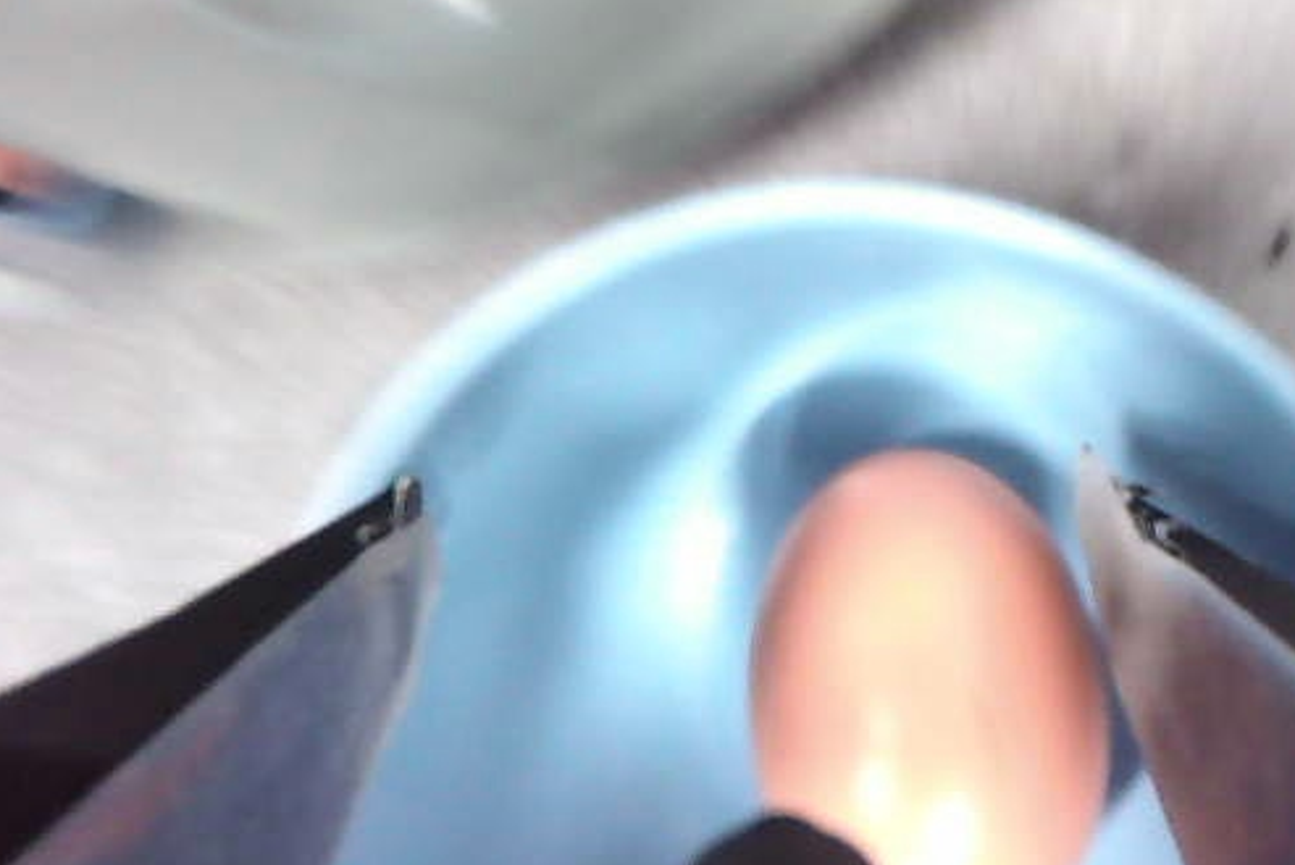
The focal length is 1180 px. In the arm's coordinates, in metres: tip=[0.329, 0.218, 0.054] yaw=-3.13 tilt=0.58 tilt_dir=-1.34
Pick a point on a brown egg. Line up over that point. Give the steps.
Brown egg: at (936, 666)
Where the gripper would land: (784, 513)
Gap right in the image ~ 0.020 m
Gap up in the image ~ -0.016 m
Image right, in the arm's axes = (cos(yaw), sin(yaw)) = (cos(-3.13), sin(-3.13)) = (-1.000, -0.012)
Image up, in the arm's axes = (-sin(yaw), cos(yaw)) = (0.012, -1.000)
Move = gap right * image right + gap up * image up = 0.020 * (-1.000, -0.012) + (-0.016) * (0.012, -1.000) = (-0.020, 0.016) m
Target = tip + move = (0.329, 0.218) + (-0.020, 0.016) = (0.309, 0.234) m
Length of the move = sqrt((-0.020)**2 + 0.016**2) = 0.026 m
Lined up before moving (within 0.02 m)? 0.026 >= 0.02, so no
